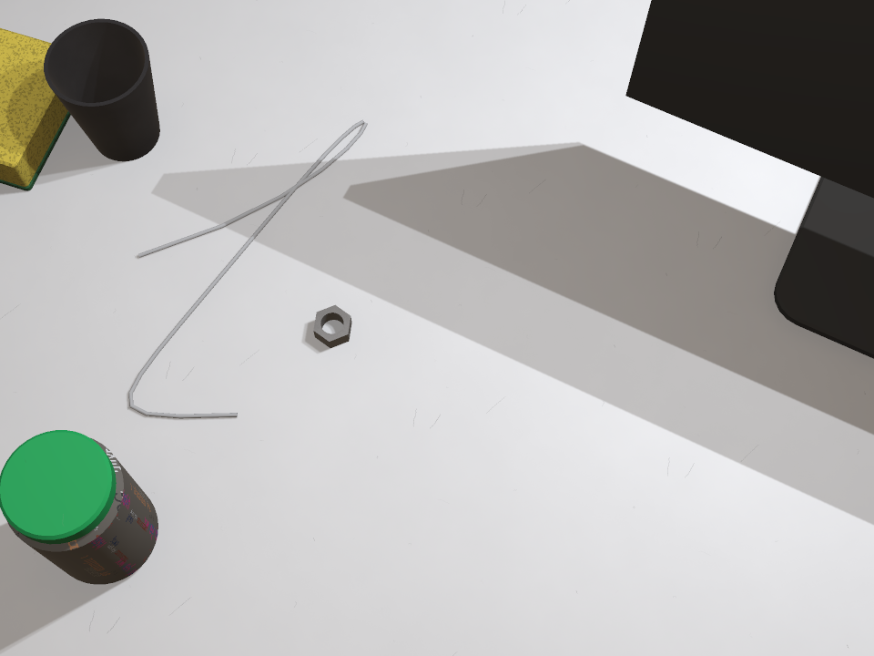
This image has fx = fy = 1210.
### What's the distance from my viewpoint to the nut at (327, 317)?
89.9 centimetres

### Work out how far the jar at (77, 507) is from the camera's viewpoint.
71.8 centimetres

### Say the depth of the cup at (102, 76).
94.0 centimetres

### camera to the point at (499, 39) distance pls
100.5 centimetres

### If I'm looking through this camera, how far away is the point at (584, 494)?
85.6 centimetres

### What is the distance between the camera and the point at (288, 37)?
100.4 centimetres

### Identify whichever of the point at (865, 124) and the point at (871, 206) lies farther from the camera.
the point at (871, 206)

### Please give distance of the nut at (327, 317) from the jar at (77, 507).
25.1 centimetres

